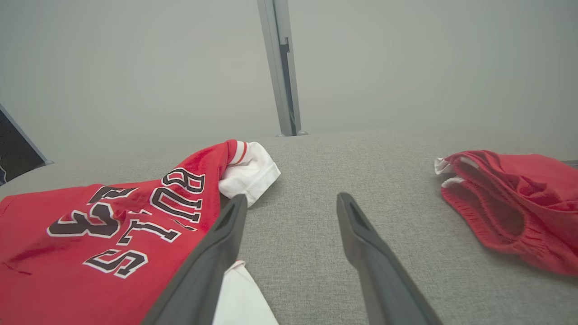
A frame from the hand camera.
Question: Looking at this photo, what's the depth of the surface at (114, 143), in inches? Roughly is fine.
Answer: 31 inches from the camera.

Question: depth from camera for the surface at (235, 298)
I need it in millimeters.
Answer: Depth: 168 millimeters.

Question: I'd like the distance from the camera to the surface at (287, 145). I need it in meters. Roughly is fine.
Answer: The depth is 0.39 meters.

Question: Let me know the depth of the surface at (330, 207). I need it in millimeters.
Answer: Its depth is about 244 millimeters.

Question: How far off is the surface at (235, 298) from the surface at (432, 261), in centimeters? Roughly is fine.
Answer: About 16 centimeters.

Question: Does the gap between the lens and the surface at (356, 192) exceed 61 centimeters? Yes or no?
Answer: no

